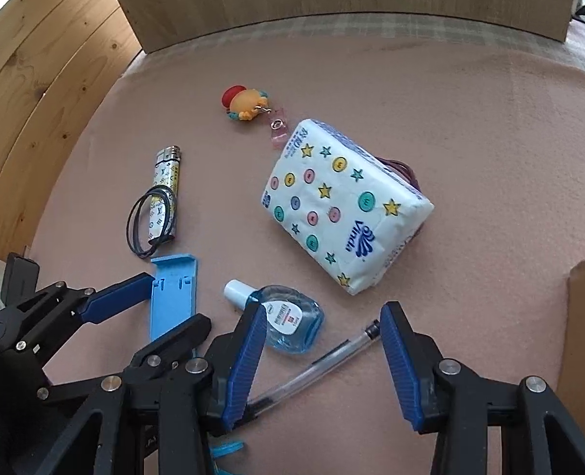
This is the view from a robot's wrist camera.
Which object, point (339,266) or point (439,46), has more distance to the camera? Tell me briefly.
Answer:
Probably point (439,46).
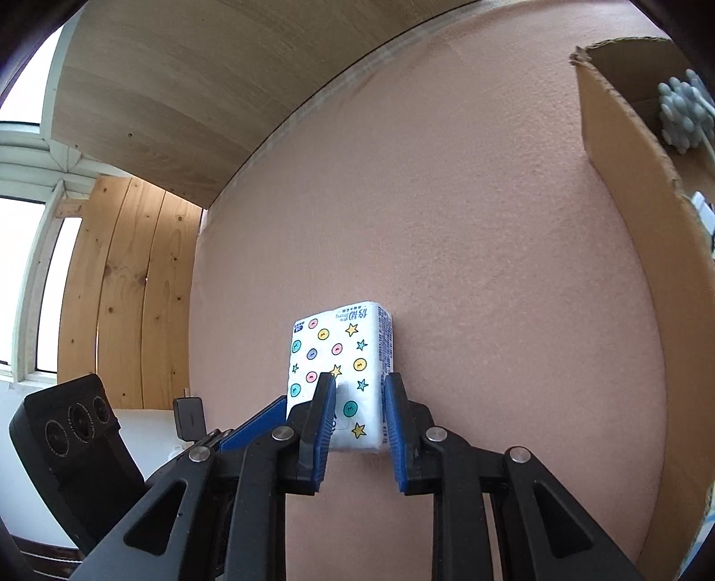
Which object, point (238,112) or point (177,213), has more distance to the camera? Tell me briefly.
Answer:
Probably point (177,213).
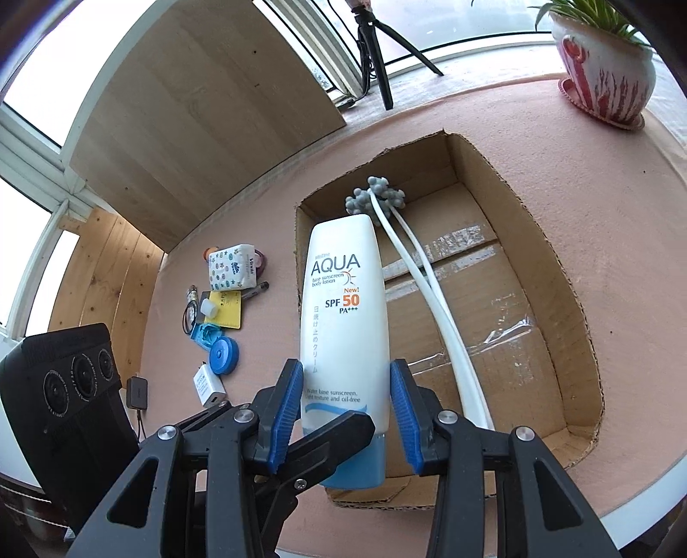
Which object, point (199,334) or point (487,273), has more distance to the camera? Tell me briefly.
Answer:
Probably point (199,334).
